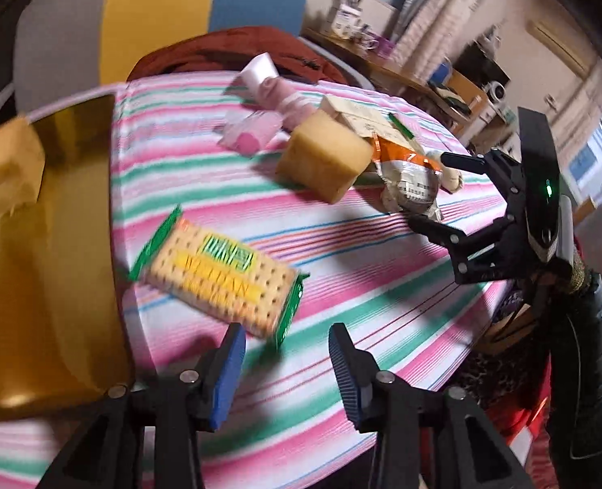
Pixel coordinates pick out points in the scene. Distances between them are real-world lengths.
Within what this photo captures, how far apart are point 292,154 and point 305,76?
0.317 meters

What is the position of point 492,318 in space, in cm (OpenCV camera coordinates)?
(26.9, 9.6, 26.0)

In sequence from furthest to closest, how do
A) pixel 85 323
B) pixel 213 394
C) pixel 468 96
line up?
pixel 468 96
pixel 85 323
pixel 213 394

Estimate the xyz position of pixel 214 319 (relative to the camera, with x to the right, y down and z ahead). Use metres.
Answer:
(-0.056, 0.048, 0.150)

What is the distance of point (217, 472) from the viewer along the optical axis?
9.7 cm

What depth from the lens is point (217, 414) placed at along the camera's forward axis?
2.47 inches

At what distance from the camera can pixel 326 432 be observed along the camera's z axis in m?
0.133

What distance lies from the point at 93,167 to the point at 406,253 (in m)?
0.340

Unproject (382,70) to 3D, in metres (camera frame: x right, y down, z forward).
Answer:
(0.347, -0.733, 0.816)

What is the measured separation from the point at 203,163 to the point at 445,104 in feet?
5.986

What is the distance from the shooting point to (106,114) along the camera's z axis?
7.15 inches

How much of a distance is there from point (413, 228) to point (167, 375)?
23.1cm

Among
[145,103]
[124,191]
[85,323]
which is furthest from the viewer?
[145,103]

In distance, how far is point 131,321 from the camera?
0.421ft

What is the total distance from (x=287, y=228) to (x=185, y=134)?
0.529 ft

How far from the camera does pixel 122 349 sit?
119 mm

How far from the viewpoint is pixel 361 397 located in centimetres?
6.8

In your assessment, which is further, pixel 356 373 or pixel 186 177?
pixel 186 177

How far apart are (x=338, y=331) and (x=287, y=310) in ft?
0.177

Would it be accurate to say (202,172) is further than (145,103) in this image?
No

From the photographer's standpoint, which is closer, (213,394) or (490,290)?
(213,394)

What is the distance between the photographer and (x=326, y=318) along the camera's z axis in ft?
0.587

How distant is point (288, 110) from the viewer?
0.936ft
